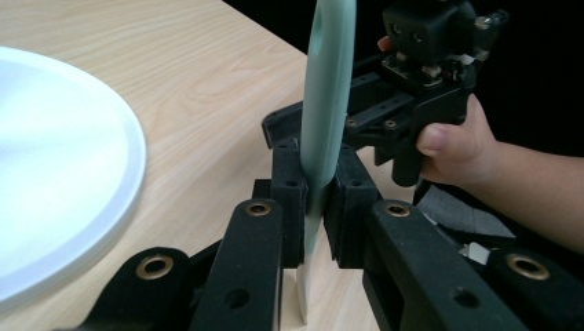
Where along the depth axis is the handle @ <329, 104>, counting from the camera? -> About 7.7 cm.
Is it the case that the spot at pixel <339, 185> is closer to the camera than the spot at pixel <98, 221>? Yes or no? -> Yes.
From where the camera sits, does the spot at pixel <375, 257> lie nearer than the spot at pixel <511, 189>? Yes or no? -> Yes.
